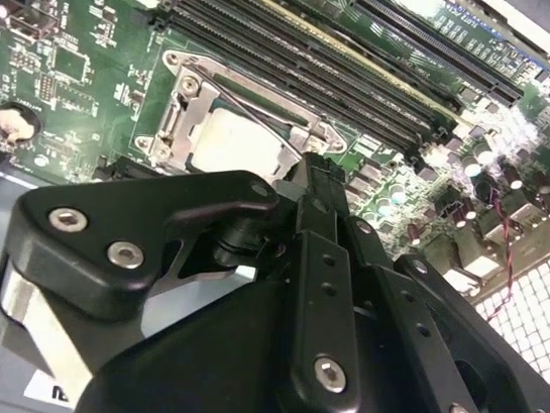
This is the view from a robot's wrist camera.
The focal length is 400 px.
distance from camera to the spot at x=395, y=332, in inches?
Roughly 3.2 in.
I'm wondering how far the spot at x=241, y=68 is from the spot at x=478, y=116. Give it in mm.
I'd say 118 mm.
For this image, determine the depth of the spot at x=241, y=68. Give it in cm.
It's 19.1 cm away.
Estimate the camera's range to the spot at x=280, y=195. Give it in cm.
It's 12.1 cm away.
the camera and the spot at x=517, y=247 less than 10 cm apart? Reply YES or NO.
NO
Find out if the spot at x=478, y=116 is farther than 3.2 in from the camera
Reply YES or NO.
YES
